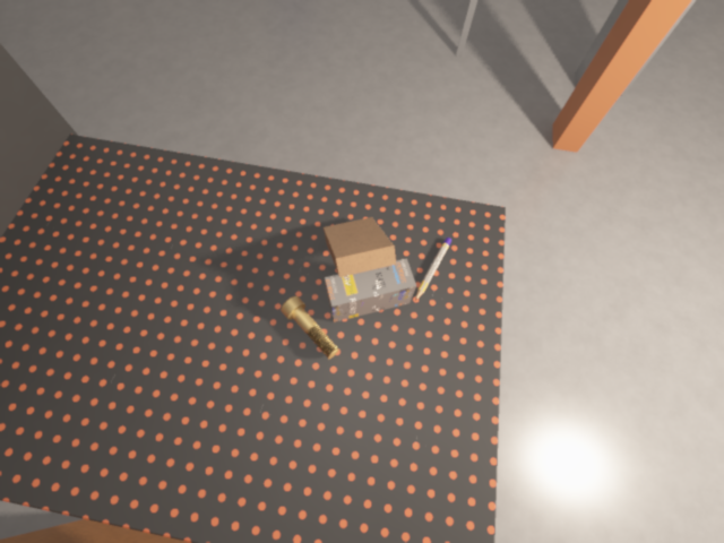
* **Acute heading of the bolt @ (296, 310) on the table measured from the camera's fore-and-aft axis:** 46°
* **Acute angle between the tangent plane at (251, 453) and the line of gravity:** 90°
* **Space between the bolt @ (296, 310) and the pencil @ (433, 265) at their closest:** 13.3 centimeters
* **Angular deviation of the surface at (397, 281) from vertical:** 90°
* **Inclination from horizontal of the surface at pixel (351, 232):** 38°
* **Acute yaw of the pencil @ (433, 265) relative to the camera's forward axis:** 26°
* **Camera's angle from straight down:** 25°
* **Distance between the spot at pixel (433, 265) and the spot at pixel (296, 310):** 21.5 centimeters
